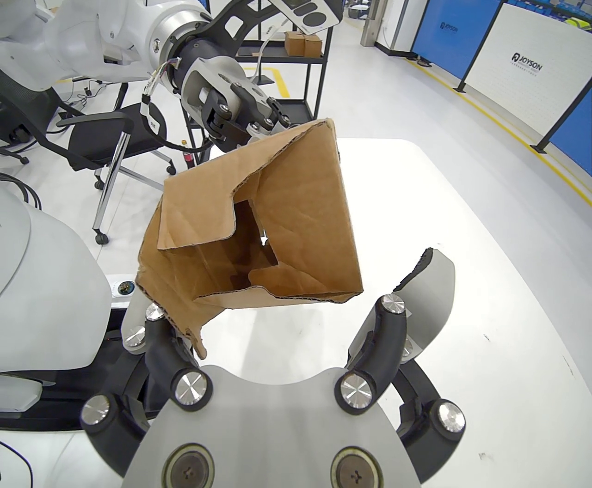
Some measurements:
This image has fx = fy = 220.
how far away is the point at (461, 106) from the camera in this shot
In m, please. Approx. 2.328 meters.
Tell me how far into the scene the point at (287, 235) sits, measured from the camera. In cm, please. Approx. 11.2 centimeters.
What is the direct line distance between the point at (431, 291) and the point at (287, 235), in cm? Approx. 6.6 centimeters.
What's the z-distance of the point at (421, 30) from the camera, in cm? Approx. 287.3 centimeters.
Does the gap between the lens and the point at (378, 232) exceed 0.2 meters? Yes.
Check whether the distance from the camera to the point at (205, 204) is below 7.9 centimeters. No.
